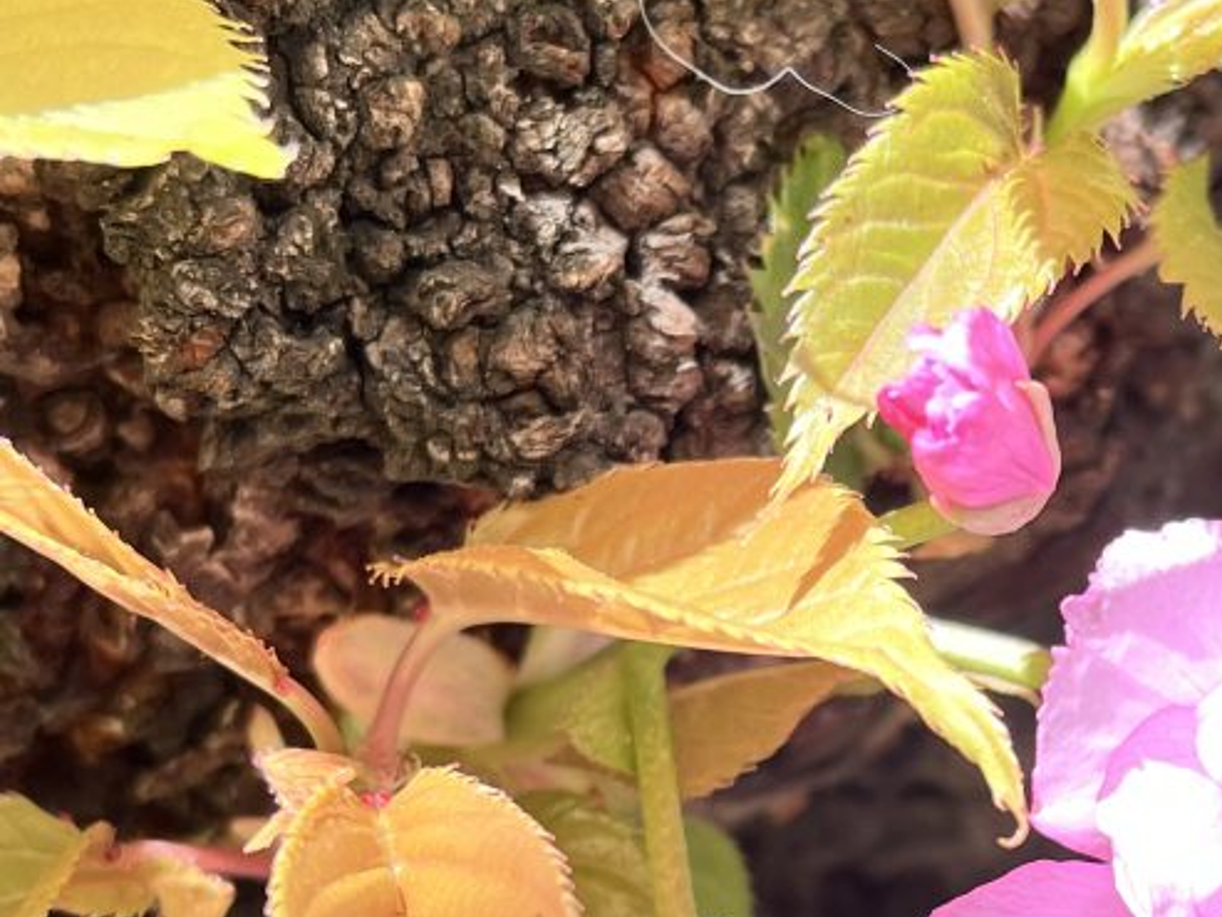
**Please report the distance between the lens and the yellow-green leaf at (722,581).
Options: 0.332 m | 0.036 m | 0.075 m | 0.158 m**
0.158 m

